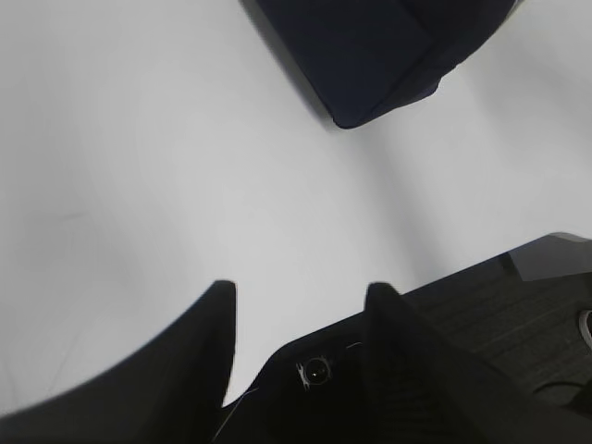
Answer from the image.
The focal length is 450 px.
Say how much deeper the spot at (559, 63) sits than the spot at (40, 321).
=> Approx. 15.5 cm.
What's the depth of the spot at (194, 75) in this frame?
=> Approx. 41.9 cm.
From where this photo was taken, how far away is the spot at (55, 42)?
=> Approx. 40.4 cm.
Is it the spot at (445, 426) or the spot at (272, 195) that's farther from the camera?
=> The spot at (272, 195).
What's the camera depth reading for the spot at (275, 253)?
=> Approx. 39.0 cm.
